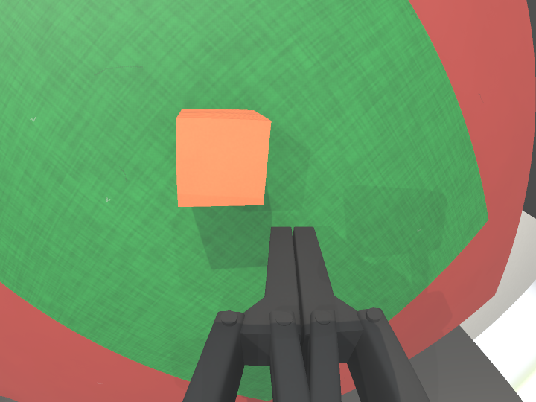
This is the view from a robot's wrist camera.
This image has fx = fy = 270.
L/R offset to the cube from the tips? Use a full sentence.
The sideways correction needed to align the end effector with the cube is 2.5 cm left.
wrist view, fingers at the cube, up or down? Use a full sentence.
To aim directly at the cube, the end effector must shift, in its own camera frame, up.
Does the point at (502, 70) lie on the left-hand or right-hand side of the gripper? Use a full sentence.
The point at (502, 70) is positioned to the gripper's right.
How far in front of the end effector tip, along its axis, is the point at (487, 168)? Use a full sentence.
The forward distance from the fingertips along the gripper's axis to the point at (487, 168) is 6.6 cm.
